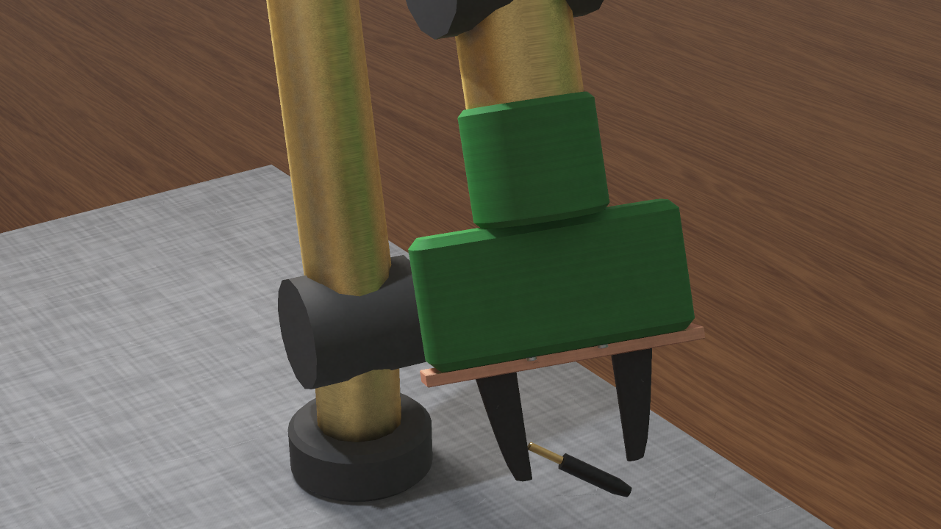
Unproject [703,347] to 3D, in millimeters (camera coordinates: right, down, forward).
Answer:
(375, 134, 2668)

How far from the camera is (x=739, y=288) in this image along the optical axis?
285.7 centimetres

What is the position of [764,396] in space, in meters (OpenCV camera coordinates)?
(0.447, 0.201, 2.527)

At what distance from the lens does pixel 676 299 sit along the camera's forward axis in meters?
0.77

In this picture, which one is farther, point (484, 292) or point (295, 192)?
point (295, 192)

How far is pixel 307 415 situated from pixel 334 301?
110mm

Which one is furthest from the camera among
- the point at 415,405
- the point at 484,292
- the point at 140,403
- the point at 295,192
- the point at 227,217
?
the point at 227,217

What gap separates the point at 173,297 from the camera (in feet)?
4.35

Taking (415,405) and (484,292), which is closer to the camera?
(484,292)

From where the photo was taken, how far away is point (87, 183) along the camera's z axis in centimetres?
332.6

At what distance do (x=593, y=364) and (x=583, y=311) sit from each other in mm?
1871

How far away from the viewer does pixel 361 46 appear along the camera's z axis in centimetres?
100.2

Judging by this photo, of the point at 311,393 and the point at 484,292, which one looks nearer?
the point at 484,292

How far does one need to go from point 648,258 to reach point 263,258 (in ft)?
2.20

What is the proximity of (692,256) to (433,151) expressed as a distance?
70.6cm

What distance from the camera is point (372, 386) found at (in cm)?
104.3

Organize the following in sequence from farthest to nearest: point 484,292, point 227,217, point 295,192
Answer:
1. point 227,217
2. point 295,192
3. point 484,292

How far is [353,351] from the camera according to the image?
1017 millimetres

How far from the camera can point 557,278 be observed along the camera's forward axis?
76.0 centimetres

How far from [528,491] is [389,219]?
209.8 cm

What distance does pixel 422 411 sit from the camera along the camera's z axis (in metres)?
1.09

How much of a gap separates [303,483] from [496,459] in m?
0.13

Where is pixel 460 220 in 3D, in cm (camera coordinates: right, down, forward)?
(-1.9, -8.4, 313.5)
